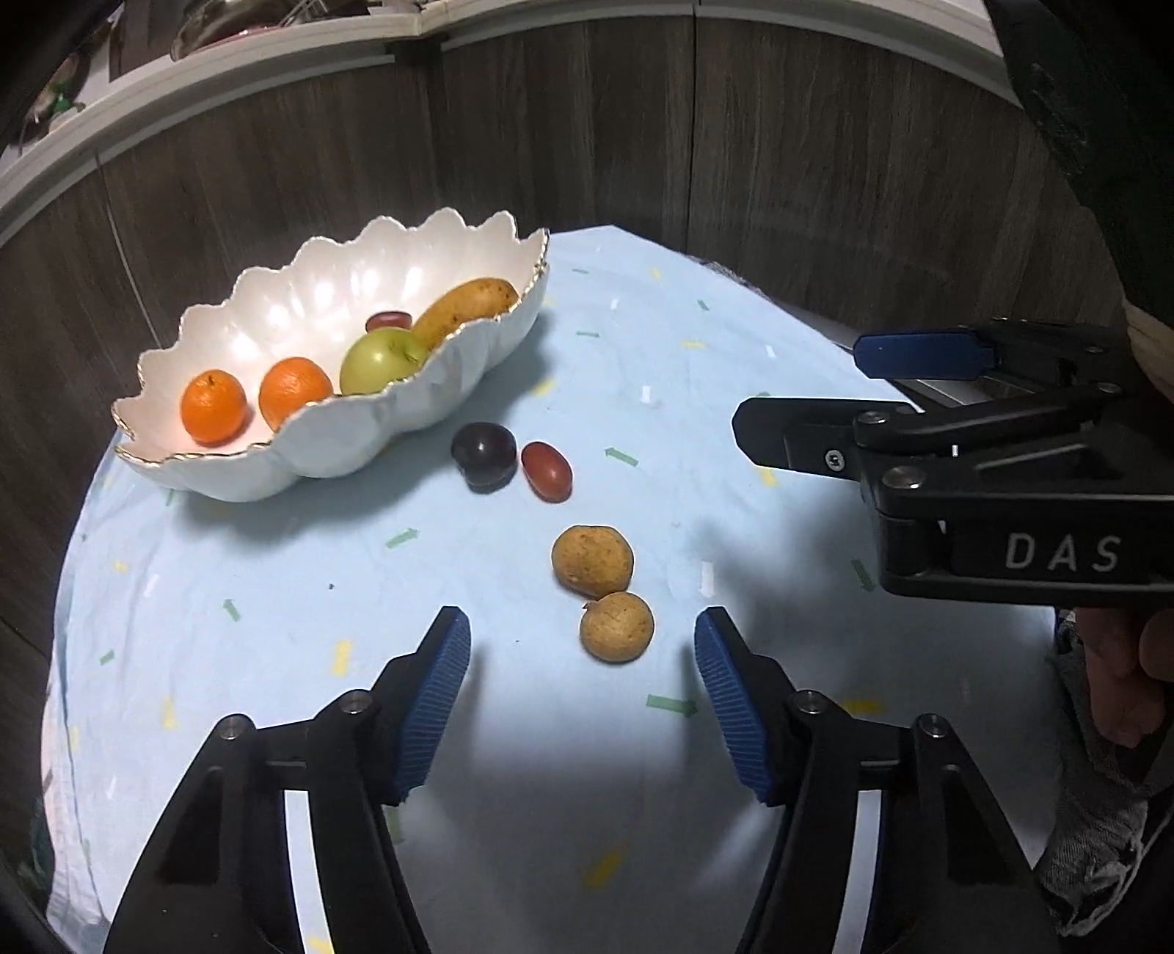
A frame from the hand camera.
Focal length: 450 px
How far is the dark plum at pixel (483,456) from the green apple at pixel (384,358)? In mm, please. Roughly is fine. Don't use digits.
Sixty-six millimetres.
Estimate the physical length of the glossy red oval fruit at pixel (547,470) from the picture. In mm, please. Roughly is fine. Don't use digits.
Twenty-eight millimetres.
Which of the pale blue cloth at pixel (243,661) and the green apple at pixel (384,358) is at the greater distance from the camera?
The green apple.
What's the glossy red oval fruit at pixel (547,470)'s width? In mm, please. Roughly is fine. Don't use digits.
Nineteen millimetres.
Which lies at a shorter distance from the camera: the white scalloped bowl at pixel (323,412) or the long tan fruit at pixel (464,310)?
The white scalloped bowl.
